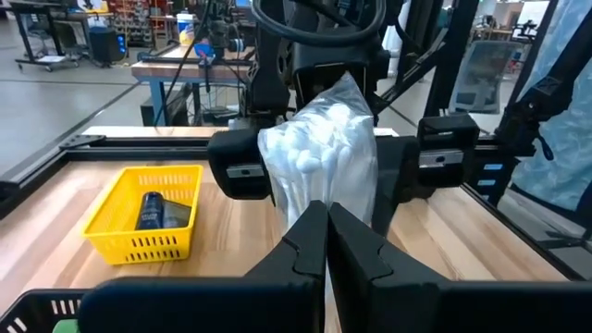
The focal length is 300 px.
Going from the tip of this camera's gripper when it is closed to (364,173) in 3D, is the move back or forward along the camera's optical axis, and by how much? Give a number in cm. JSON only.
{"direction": "forward", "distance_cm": 2.9}

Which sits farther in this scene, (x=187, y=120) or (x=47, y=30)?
(x=47, y=30)

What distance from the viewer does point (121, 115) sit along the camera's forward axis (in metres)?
3.12

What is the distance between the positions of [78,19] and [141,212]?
5.70 meters

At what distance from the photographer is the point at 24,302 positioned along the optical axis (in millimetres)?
242

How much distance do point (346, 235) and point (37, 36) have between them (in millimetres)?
6388

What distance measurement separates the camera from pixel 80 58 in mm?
4910

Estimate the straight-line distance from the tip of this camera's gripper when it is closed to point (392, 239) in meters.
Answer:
0.34

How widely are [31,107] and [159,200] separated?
393.7 centimetres

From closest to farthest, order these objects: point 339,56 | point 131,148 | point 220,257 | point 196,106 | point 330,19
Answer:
1. point 339,56
2. point 330,19
3. point 220,257
4. point 131,148
5. point 196,106

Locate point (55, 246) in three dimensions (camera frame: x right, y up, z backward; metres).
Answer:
(-0.302, -0.097, -0.370)

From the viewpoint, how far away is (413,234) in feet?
1.41

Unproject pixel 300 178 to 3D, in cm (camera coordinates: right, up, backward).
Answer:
(0.1, -0.4, -12.7)

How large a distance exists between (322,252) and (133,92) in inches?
176.56

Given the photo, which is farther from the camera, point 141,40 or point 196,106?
point 141,40

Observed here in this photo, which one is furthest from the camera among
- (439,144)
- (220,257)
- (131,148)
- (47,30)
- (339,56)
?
(47,30)

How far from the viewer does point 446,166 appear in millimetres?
213

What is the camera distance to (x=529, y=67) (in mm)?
2174

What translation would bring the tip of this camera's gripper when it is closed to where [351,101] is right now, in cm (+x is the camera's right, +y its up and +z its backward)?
(1.9, 5.5, -5.1)

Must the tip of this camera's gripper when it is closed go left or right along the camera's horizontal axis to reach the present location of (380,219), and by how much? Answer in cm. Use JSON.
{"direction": "right", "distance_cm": 3.6}

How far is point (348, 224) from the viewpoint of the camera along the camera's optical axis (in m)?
0.09

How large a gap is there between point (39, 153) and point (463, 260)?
9.847 feet

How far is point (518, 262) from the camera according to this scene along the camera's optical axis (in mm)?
391

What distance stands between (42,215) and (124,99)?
375.3cm

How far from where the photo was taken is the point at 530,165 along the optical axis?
2094mm

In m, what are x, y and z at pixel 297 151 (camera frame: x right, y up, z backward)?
(0.000, 0.008, -0.132)

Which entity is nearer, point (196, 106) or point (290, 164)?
point (290, 164)
